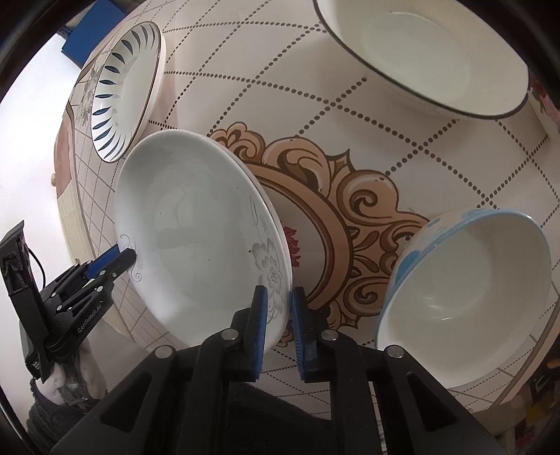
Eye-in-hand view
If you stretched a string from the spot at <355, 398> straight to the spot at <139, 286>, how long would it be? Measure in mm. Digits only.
243

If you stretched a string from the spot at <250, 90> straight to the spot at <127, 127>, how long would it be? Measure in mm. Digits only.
179

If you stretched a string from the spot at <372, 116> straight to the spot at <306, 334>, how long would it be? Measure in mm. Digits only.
129

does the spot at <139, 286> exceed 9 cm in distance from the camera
yes

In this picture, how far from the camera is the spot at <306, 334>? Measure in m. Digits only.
0.082

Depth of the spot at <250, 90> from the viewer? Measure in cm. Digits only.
13.3

